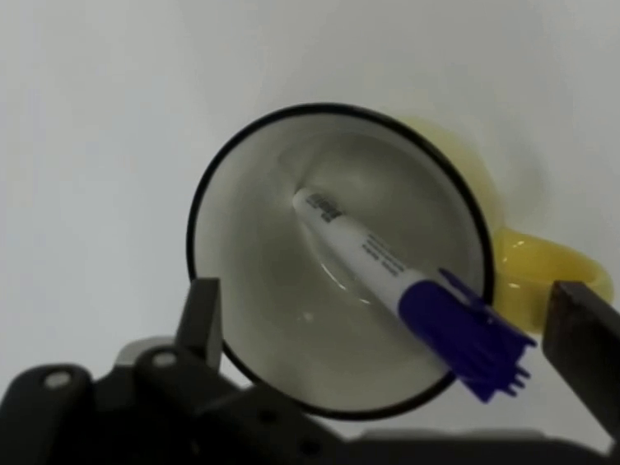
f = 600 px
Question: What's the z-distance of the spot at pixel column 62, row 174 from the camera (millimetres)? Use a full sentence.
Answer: The spot at pixel column 62, row 174 sits 324 mm from the camera.

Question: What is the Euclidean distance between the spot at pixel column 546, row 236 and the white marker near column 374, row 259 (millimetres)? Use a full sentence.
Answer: A straight line from the spot at pixel column 546, row 236 to the white marker near column 374, row 259 would be 84 mm long.

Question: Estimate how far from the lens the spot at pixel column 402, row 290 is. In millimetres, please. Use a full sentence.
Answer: The image puts the spot at pixel column 402, row 290 at a depth of 178 mm.

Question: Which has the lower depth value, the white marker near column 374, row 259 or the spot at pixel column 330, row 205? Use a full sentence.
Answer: The nearer to the camera, of the white marker near column 374, row 259 and the spot at pixel column 330, row 205, is the white marker near column 374, row 259.

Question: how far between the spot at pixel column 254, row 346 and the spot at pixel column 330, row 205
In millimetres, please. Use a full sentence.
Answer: The distance of the spot at pixel column 254, row 346 from the spot at pixel column 330, row 205 is about 63 mm.

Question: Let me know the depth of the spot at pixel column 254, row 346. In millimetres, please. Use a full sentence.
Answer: The spot at pixel column 254, row 346 appears at a camera distance of 207 mm.

